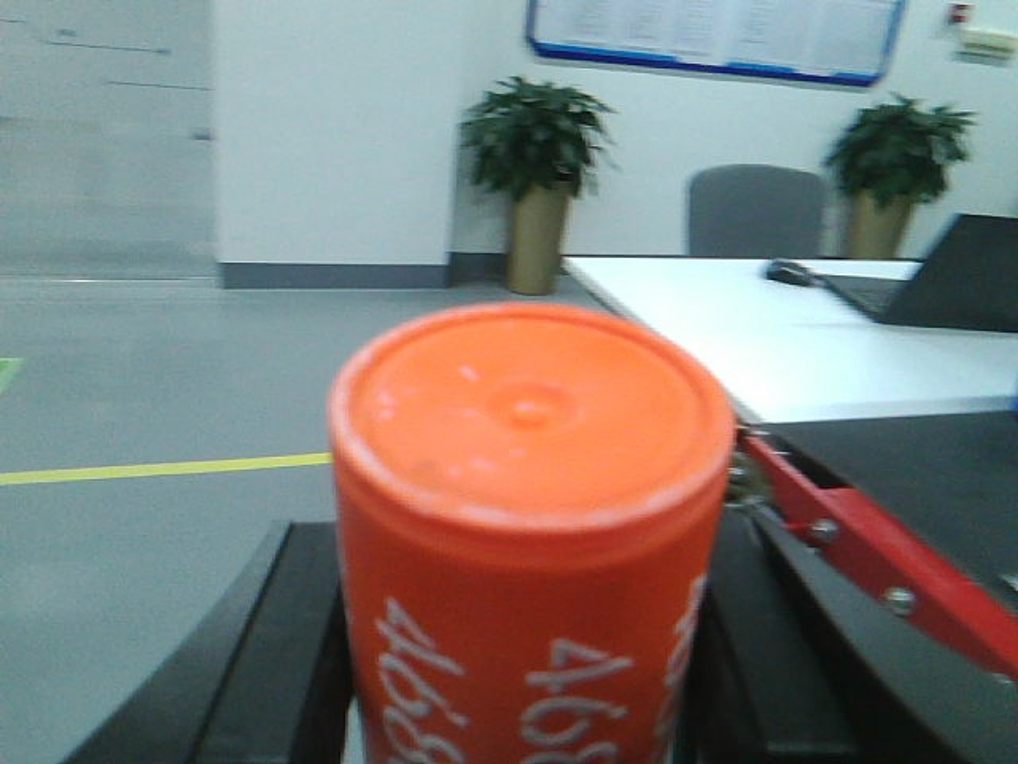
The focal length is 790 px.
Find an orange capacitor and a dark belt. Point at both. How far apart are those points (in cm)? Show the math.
Orange capacitor: pixel (535, 526), depth ≈ 7.2 cm
Dark belt: pixel (940, 476), depth ≈ 78.9 cm
Gap across the image ≈ 43.9 cm
Depth gap = 78.9 - 7.2 = 71.7 cm
Distance = √(gap across the image² + depth gap²) = √(43.9² + 71.7²) = 84.1 cm
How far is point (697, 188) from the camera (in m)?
1.91
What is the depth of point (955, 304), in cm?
129.8
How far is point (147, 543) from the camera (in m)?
1.73
